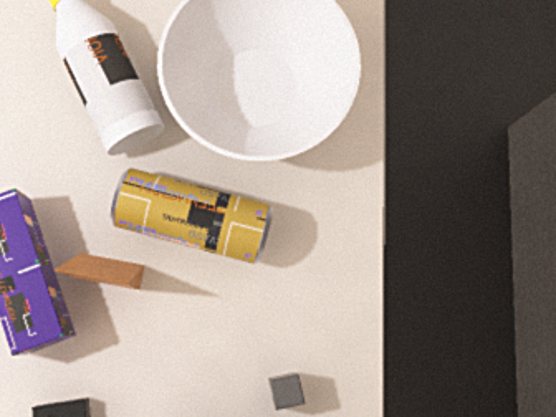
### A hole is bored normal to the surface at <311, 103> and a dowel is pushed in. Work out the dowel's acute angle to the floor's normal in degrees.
52°

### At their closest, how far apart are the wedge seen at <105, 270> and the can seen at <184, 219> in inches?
1.1 in

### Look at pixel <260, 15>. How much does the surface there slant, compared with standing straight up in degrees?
36°

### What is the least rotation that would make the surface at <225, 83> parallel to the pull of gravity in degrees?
88°

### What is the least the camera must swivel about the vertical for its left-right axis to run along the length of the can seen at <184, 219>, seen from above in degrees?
14°

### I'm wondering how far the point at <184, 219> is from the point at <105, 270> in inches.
3.0 in

